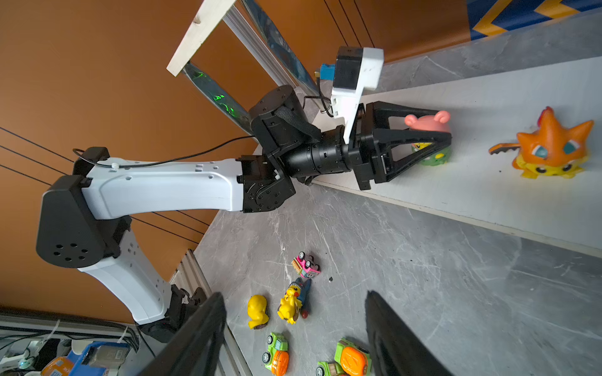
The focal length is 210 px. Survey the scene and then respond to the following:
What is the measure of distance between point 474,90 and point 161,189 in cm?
44.0

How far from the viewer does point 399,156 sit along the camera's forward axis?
306mm

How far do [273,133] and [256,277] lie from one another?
347 mm

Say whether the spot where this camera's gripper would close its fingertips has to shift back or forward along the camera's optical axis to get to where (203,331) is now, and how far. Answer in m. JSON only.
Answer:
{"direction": "back", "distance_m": 0.020}

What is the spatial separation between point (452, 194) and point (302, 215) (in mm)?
298

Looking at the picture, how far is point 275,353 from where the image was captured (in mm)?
337

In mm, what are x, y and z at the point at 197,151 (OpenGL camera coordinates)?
(-340, 100, -743)

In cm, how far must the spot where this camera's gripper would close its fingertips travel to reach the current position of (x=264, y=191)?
20.8

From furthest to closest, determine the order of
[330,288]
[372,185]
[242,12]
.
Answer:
[242,12] > [330,288] > [372,185]

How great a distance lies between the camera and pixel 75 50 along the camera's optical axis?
53.3cm

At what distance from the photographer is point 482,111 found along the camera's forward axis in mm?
270

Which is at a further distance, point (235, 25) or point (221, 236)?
point (235, 25)

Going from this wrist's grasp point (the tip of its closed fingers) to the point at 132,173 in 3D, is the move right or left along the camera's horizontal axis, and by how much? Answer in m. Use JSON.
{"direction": "left", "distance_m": 0.201}

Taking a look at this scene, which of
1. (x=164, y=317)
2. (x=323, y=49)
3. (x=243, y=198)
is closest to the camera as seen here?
(x=243, y=198)

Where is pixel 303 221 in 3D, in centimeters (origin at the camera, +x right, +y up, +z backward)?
(2.2, -8.3, -47.1)

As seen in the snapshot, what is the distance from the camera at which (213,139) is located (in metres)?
0.768

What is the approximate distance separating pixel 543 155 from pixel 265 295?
450mm

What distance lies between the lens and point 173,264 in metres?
0.762

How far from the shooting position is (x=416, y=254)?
0.984ft

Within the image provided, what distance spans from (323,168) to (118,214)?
0.885 ft

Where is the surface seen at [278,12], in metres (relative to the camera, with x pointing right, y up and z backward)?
(-0.045, 0.477, -0.636)

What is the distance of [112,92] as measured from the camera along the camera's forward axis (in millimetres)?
589

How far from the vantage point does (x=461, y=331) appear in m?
0.235

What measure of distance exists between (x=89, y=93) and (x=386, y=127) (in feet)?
2.429

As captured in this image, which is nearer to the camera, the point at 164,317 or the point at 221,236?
the point at 164,317

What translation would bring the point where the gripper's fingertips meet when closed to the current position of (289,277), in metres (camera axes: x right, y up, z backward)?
(-0.008, -0.130, -0.329)
